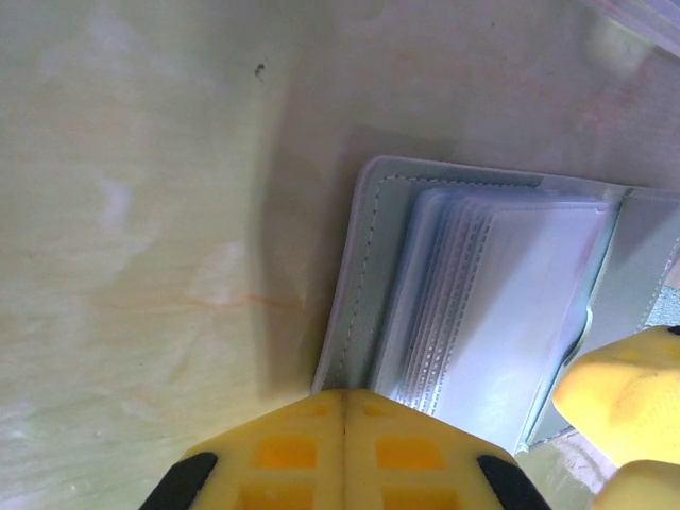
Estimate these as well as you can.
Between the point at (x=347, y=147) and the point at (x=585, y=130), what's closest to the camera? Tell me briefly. the point at (x=347, y=147)
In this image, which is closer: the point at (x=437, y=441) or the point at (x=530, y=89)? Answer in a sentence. The closer one is the point at (x=437, y=441).
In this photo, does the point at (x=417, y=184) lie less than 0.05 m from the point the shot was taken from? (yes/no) No
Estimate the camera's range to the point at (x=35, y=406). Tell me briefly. About 0.062 m.
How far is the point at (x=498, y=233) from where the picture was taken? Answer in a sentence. It's about 0.086 m away.
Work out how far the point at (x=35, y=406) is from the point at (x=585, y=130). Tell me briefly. roughly 0.139 m
